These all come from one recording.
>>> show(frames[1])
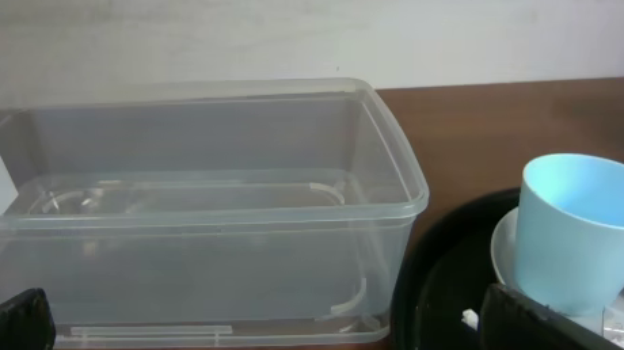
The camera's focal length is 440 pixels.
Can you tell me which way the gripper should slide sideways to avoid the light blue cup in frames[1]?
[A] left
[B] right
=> A
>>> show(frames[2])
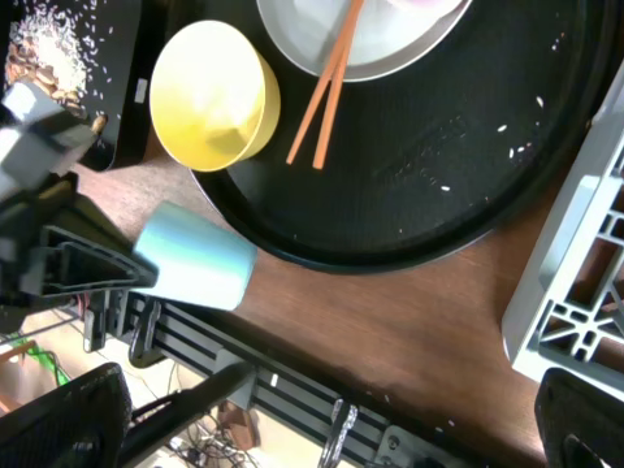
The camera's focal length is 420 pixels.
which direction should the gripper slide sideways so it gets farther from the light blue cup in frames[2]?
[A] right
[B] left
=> A
